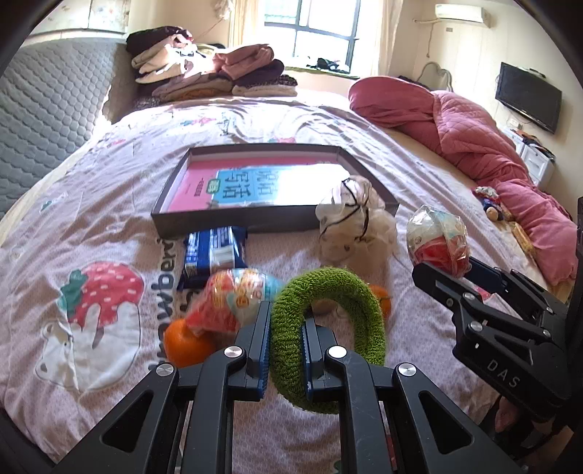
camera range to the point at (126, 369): 12.6 centimetres
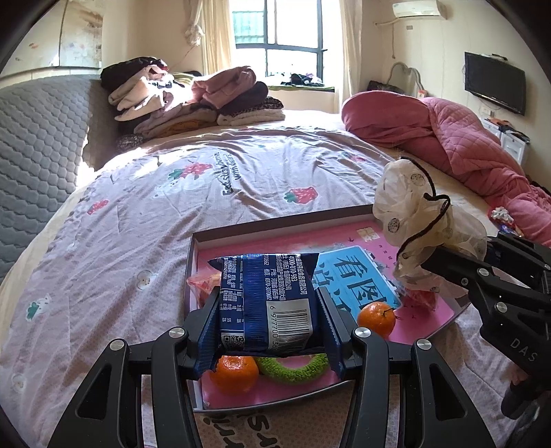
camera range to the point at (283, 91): 233.4 centimetres
